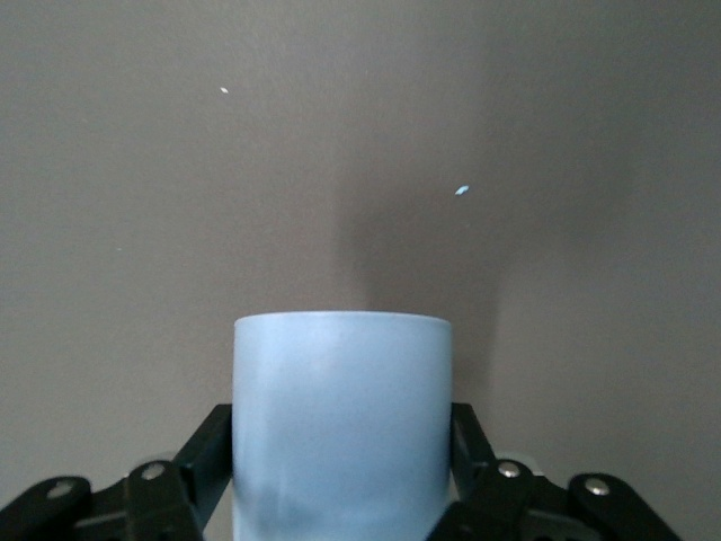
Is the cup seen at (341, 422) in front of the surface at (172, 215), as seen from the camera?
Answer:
Yes.
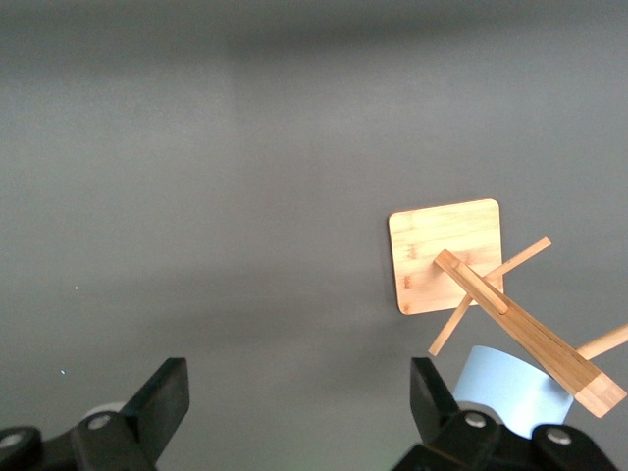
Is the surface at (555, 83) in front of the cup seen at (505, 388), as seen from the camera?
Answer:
No.
